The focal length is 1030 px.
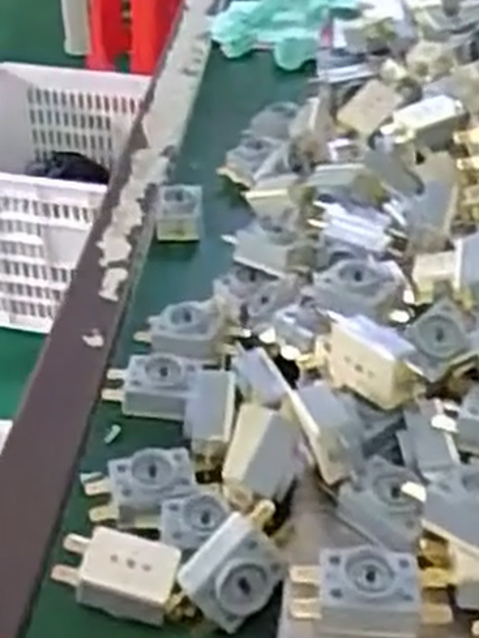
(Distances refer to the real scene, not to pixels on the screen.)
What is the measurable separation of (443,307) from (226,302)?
5.33 inches

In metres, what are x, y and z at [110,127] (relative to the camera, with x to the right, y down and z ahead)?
(-0.252, -0.374, 1.978)

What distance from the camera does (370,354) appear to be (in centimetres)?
46.2

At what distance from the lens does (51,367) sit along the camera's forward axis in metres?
0.590

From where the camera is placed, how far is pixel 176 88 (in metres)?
0.810

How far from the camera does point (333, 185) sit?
601 millimetres

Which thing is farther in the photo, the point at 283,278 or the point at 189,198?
the point at 189,198

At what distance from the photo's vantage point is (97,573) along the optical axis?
1.387 feet

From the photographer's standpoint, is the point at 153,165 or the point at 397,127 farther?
the point at 153,165

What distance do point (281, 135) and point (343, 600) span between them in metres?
0.378

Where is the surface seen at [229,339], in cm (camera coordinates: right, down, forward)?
(-0.6, 1.1, 54.3)

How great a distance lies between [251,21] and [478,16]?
0.780 ft

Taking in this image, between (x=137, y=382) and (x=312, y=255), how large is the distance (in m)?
0.124

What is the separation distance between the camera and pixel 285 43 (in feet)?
2.755

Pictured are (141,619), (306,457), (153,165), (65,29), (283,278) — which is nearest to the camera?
(141,619)

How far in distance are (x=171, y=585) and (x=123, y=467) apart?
6.6 centimetres

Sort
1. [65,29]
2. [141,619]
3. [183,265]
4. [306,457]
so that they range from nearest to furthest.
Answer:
[141,619] < [306,457] < [183,265] < [65,29]

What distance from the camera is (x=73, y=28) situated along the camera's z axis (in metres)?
2.664

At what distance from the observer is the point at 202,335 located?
54.2 centimetres

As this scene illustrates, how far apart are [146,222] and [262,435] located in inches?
9.02

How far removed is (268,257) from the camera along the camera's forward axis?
1.853 ft

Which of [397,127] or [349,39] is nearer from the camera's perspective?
[397,127]

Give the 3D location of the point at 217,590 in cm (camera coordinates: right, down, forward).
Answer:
(-0.9, 10.4, 41.2)
